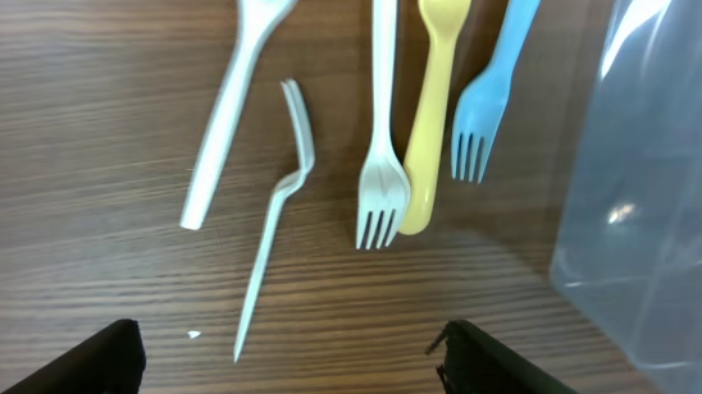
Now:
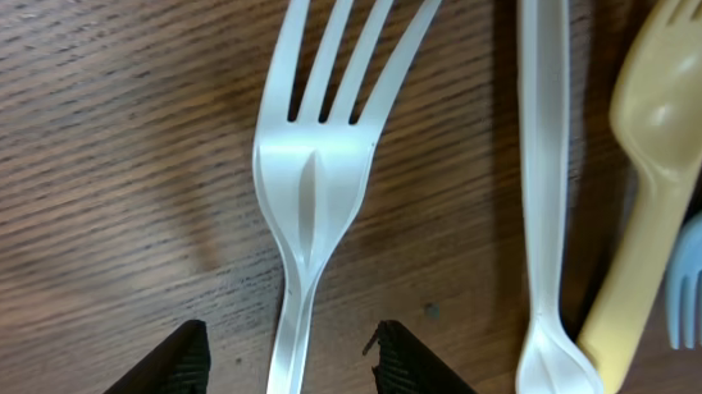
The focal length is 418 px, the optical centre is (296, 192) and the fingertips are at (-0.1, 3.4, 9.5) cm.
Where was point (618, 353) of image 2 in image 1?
[424, 177]
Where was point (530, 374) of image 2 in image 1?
[369, 177]
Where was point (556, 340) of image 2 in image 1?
[387, 155]
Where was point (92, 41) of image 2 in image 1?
out of view
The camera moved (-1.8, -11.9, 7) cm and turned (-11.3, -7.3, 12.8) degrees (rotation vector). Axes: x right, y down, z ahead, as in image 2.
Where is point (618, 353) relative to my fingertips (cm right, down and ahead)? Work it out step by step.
In image 1: (424, 177)
Lens distortion: small
Corrected for the turn = (424, 177) rotated by (11.3, 7.3, -12.8) degrees = (474, 53)
Disparity in y = 53 - 353 = -300 px
Pixels from centre = 53 - 192 = -139 px
Depth = (focal length * move down - pixels from centre * move ahead) / disparity = (418 * (-11.9) - (-139) * 7) / (-300) = (-4974.2 - (-973)) / (-300) = -4001.2 / (-300) = 13.3 cm
Right of the camera ~ 10.4 cm
Down from the camera ~ 5.2 cm
Offset = (right, down, depth) - fingertips = (10.4, 5.2, 13.3) - (-0.1, 3.4, 9.5) = (10.5, 1.8, 3.8) cm
Between the fingers? no
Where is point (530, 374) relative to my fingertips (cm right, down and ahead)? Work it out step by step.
In image 1: (369, 177)
Lens distortion: small
Corrected for the turn = (369, 177) rotated by (11.3, 7.3, -12.8) degrees = (413, 68)
Disparity in y = 68 - 374 = -306 px
Pixels from centre = 68 - 192 = -124 px
Depth = (focal length * move down - pixels from centre * move ahead) / disparity = (418 * (-11.9) - (-124) * 7) / (-306) = (-4974.2 - (-868)) / (-306) = -4106.2 / (-306) = 13.4 cm
Right of the camera = (x - centre x) * depth / focal length = (530 - 296) * 13.4 / 418 = 7.5 cm
Down from the camera = (y - centre y) * depth / focal length = (374 - 192) * 13.4 / 418 = 5.8 cm
Offset = (right, down, depth) - fingertips = (7.5, 5.8, 13.4) - (-0.1, 3.4, 9.5) = (7.6, 2.4, 3.9) cm
Between the fingers? no
